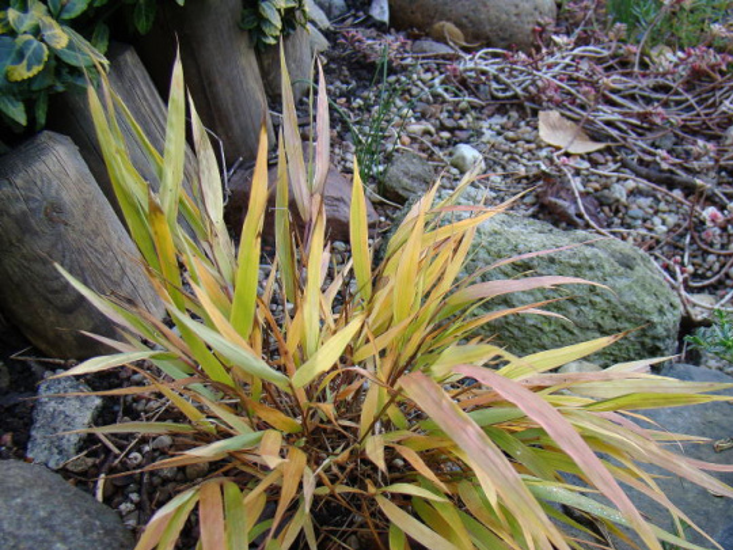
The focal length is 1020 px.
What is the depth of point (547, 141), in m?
1.357
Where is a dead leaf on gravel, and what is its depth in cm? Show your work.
Position in the image: (565, 133)
Edges: (538, 118), (597, 150)
Span in pixels = √((597 - 538)² + (150 - 118)²) = 67 px
True span ≈ 9.1 cm
Distance from the camera = focal length · true span / span in pixels = 1020 · 9.1 / 67 = 138.5 cm
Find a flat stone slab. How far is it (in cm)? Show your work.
Position in the image: (60, 421)
Edges: (44, 463), (75, 379)
Span in pixels = √((75 - 44)² + (463 - 379)²) = 90 px
True span ≈ 7.8 cm
Distance from the camera = focal length · true span / span in pixels = 1020 · 7.8 / 90 = 88.4 cm
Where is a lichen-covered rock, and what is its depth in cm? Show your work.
Position in the image: (585, 302)
Edges: (474, 250), (678, 329)
Span in pixels = √((678 - 474)² + (329 - 250)²) = 219 px
True span ≈ 22.3 cm
Distance from the camera = focal length · true span / span in pixels = 1020 · 22.3 / 219 = 103.9 cm
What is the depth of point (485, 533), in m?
0.757
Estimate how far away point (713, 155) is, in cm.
135.2
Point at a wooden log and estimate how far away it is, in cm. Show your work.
Position in the image: (139, 107)
Edges: (109, 50), (188, 190)
Span in pixels = √((188 - 109)² + (190 - 50)²) = 161 px
True span ≈ 15.8 cm
Distance from the camera = focal length · true span / span in pixels = 1020 · 15.8 / 161 = 100.1 cm
